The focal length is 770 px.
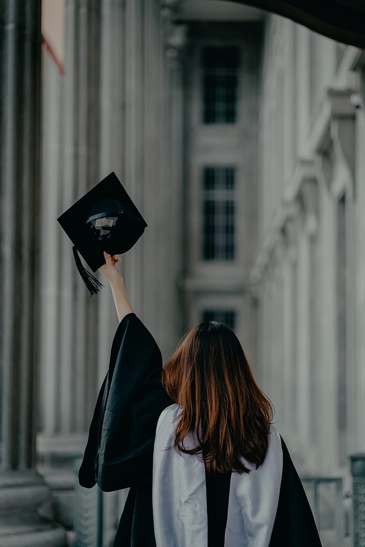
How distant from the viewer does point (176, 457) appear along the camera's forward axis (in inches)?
105

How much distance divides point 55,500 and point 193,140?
22.7 metres

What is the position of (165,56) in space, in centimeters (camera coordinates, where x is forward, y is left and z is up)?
(2117, 48, 597)

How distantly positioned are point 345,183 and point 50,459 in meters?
4.52

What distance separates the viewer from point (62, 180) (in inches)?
309

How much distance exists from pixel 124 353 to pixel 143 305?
398 inches

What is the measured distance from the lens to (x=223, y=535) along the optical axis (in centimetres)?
270

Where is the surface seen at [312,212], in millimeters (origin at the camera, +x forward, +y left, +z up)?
(11430, -1932, 907)

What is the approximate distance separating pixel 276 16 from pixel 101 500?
1696cm

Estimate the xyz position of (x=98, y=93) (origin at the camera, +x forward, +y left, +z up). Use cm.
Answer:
(830, 91, 194)

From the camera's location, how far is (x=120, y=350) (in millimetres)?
2885

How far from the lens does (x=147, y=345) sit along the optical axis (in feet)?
9.52

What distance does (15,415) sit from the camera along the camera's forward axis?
14.7 feet

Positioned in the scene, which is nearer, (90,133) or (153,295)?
(90,133)

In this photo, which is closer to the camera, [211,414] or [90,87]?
[211,414]

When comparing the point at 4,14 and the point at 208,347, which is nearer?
the point at 208,347

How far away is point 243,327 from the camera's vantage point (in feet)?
92.1

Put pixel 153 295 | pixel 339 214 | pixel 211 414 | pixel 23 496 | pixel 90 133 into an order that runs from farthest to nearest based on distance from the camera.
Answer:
pixel 153 295 → pixel 339 214 → pixel 90 133 → pixel 23 496 → pixel 211 414

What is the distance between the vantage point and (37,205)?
15.4 ft

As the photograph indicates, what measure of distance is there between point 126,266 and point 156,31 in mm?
7290

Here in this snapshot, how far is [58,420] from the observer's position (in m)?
7.85

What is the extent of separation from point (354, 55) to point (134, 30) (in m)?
5.57

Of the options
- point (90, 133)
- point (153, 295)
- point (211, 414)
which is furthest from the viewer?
point (153, 295)
